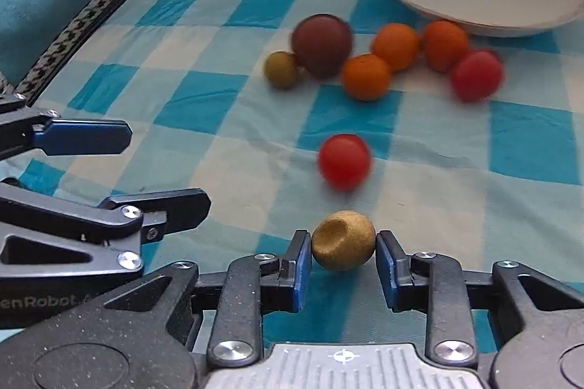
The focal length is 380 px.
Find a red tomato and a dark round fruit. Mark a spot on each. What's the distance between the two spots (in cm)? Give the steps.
Red tomato: pixel (344, 161), depth ≈ 18.1 cm
Dark round fruit: pixel (322, 46), depth ≈ 22.7 cm
Gap across the image ≈ 7.1 cm
Depth gap = 22.7 - 18.1 = 4.6 cm
Straight-line distance = √(gap across the image² + depth gap²) = √(7.1² + 4.6²) = 8.5 cm
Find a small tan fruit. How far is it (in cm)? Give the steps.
Location: (342, 246)
Edge pixels: (343, 210), (343, 270)
Apparent size = 270 - 210 = 60 px
Actual size ≈ 2.2 cm
Depth = focal length · actual size / apparent size = 380 · 2.2 / 60 = 13.9 cm
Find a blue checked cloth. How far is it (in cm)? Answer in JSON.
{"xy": [548, 146], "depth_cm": 19.0}
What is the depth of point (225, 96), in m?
0.25
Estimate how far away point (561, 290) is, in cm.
7.1
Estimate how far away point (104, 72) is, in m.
0.28
